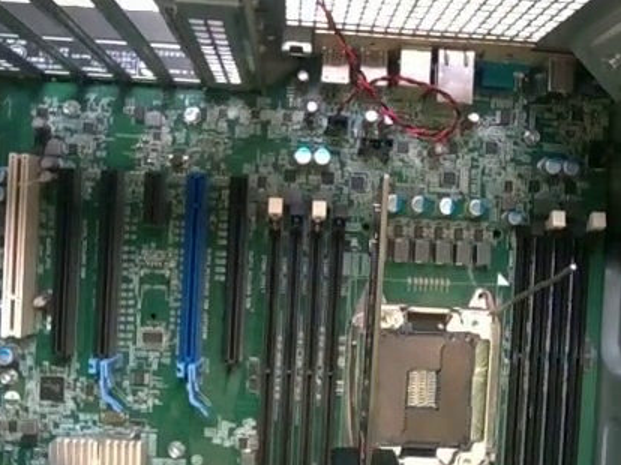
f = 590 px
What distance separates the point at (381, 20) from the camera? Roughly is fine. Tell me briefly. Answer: 245mm, roughly.
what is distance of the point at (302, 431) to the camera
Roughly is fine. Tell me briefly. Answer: Its depth is about 292mm.
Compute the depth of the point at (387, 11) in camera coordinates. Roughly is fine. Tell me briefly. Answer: 235mm or so.
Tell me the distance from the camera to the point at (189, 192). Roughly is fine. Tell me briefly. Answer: The camera is 287mm from the point at (189, 192).
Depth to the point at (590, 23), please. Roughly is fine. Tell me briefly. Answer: Somewhere near 228mm.
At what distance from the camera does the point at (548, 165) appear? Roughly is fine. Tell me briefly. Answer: Depth: 293mm.
